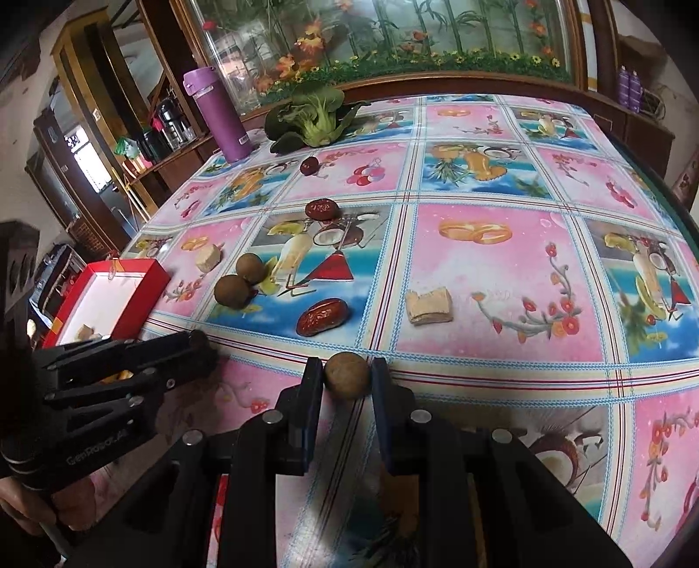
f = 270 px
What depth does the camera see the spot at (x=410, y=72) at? Approximately 85.0 centimetres.
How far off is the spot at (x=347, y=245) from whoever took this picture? Approximately 19.6 centimetres.
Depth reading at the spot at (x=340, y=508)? Approximately 9.2 centimetres.
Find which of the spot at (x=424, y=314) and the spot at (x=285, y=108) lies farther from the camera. The spot at (x=285, y=108).
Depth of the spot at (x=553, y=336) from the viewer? Approximately 11.2 centimetres.
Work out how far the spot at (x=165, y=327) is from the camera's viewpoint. Approximately 19.9 centimetres.
